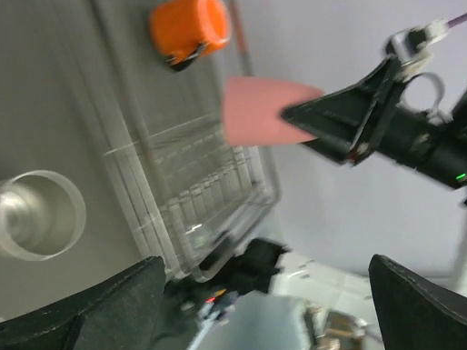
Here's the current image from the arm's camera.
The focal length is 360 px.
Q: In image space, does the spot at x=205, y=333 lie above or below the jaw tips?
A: The spot at x=205, y=333 appears below the jaw tips in the photo.
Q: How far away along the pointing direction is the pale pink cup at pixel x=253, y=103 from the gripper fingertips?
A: The axial distance from the jaws to the pale pink cup at pixel x=253, y=103 is 9.5 inches.
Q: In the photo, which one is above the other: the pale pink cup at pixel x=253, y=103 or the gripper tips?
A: In the photo, the pale pink cup at pixel x=253, y=103 is above the gripper tips.
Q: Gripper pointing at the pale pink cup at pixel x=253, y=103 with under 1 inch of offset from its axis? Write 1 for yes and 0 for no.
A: 0
